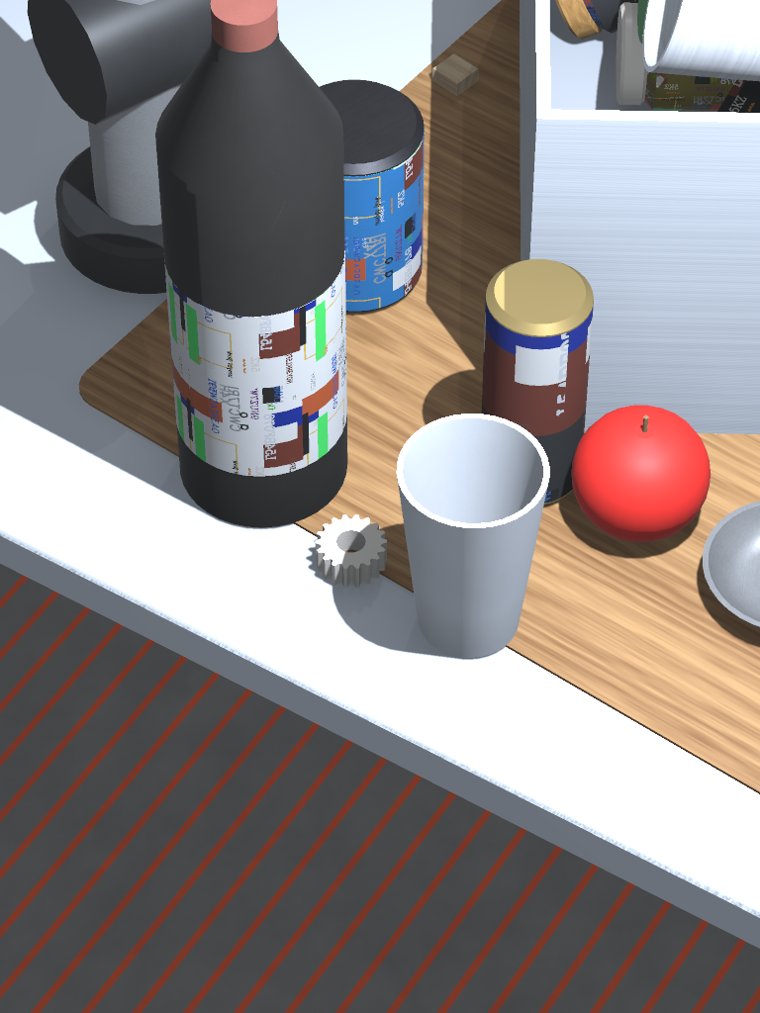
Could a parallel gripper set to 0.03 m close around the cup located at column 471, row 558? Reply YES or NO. NO
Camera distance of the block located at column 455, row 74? 1.83 m
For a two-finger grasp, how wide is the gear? 0.04 m
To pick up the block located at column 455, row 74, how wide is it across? 0.02 m
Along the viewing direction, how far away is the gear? 1.58 m
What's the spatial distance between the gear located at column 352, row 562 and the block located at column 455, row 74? 0.38 m
